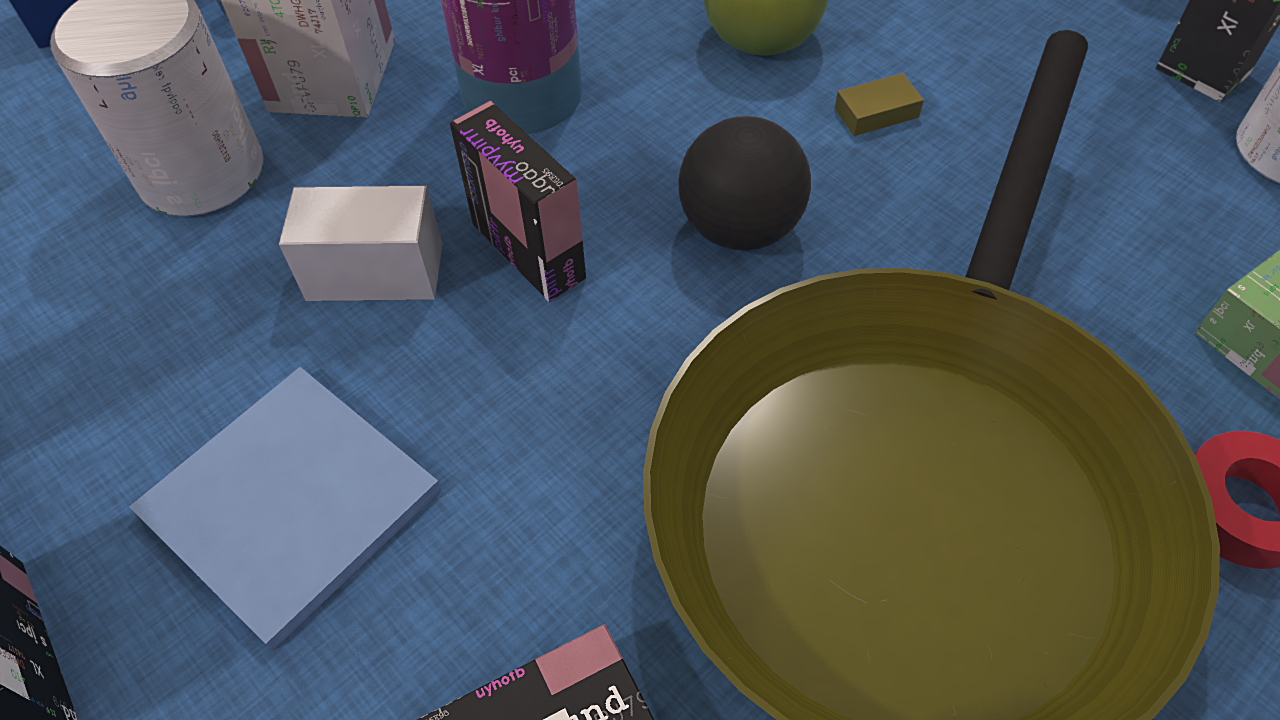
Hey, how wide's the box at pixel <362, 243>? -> ~83 mm
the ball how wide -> ~68 mm
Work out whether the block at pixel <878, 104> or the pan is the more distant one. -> the block
